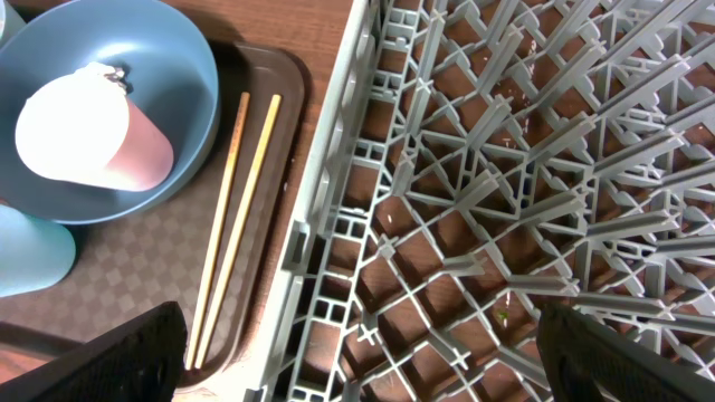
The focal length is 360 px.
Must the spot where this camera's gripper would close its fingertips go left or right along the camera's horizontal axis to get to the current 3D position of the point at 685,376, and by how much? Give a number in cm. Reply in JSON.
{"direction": "right", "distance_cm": 5.4}

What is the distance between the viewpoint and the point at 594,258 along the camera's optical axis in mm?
288

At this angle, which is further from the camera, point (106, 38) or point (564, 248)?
point (106, 38)

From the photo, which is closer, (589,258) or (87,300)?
(589,258)

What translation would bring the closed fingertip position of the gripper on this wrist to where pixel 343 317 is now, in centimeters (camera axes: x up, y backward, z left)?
(-5.8, -18.8, 0.8)

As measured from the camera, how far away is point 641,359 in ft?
0.21

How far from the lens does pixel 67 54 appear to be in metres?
0.32

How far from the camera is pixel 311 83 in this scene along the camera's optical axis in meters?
0.34

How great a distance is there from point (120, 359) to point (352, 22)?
228mm

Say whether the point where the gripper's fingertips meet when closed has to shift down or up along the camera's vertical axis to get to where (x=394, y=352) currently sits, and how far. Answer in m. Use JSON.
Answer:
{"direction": "down", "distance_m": 0.086}

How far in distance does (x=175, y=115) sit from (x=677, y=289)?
0.44 metres

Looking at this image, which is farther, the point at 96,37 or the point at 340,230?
the point at 96,37

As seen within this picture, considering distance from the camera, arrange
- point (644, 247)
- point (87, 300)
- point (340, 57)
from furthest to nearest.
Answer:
point (87, 300), point (644, 247), point (340, 57)

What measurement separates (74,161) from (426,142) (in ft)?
0.85

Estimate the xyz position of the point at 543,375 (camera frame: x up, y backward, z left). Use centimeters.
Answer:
(-12.1, -24.5, -12.9)

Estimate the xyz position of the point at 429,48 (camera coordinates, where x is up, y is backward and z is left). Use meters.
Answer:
(0.114, -0.272, -0.057)

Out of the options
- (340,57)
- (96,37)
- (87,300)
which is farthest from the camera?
(96,37)

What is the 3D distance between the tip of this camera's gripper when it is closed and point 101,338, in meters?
0.06

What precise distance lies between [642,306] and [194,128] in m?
0.35

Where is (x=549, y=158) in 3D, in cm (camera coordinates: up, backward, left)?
(3.3, -28.7, -15.5)

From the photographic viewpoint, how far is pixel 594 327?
0.248 ft

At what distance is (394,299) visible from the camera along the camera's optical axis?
28.5 cm

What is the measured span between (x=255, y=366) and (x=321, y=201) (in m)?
0.11

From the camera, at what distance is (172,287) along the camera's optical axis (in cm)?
30.3

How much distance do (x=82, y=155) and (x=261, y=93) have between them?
0.15 meters

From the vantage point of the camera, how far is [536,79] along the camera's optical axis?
0.32 m

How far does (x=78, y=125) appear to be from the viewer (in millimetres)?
241
